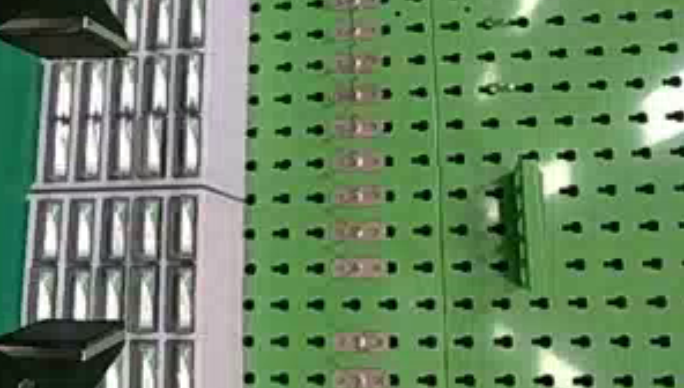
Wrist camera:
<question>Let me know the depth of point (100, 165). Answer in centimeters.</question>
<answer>59.6 centimeters</answer>
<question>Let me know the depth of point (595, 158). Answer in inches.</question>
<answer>26.7 inches</answer>
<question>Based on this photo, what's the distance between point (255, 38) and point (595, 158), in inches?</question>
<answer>20.9 inches</answer>
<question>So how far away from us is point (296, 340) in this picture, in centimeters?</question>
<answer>69.2 centimeters</answer>
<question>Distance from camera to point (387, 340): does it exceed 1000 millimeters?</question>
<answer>No</answer>
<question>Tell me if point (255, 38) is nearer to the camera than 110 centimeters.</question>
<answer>Yes</answer>
